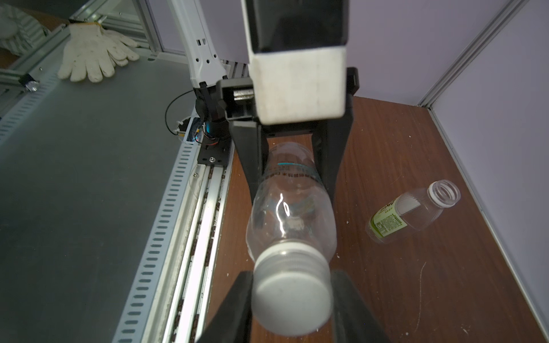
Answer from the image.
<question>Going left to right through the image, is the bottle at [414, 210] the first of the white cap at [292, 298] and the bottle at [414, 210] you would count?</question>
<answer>no</answer>
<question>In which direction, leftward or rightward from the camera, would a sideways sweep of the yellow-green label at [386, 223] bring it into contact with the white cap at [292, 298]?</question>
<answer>leftward</answer>
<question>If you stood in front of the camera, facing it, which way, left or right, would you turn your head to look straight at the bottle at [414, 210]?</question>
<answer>left</answer>
